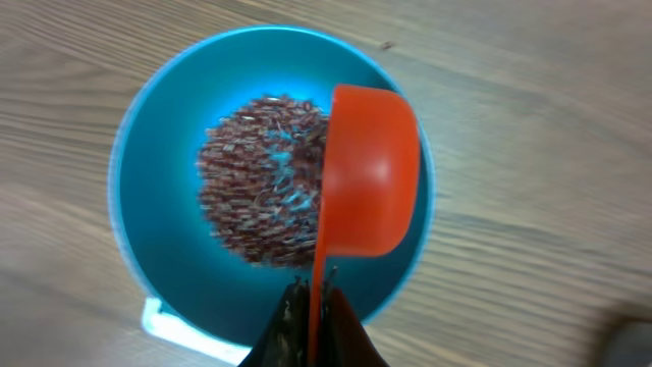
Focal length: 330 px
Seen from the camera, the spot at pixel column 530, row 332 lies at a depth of 26 cm.
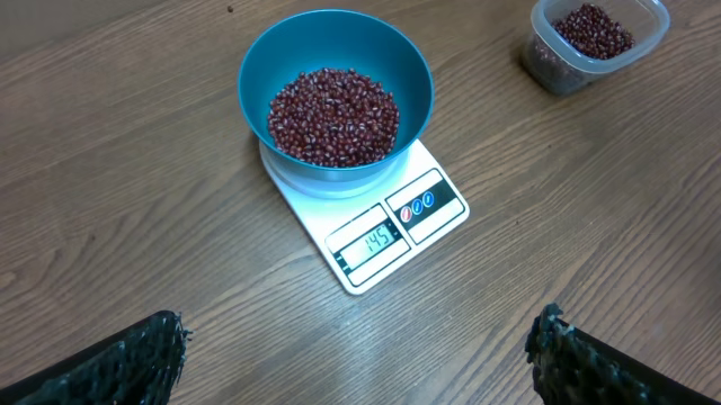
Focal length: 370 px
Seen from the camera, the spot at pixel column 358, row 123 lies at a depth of 35 cm.
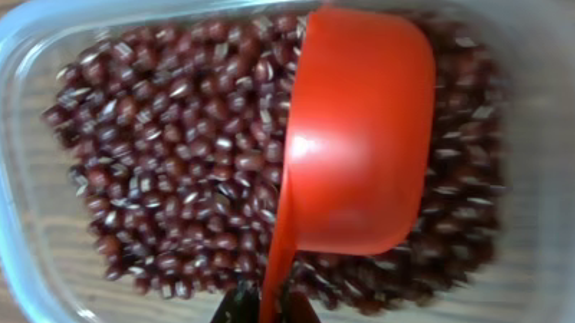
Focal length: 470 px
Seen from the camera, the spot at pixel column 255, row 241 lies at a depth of 14 cm.
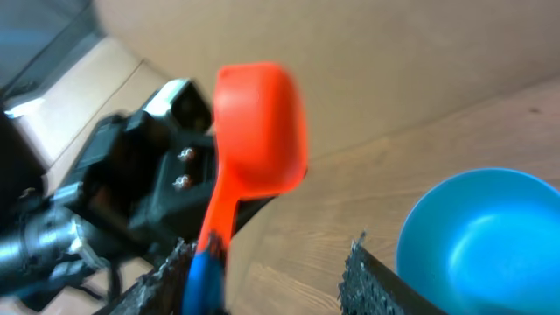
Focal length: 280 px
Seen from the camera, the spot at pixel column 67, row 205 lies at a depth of 12 cm.
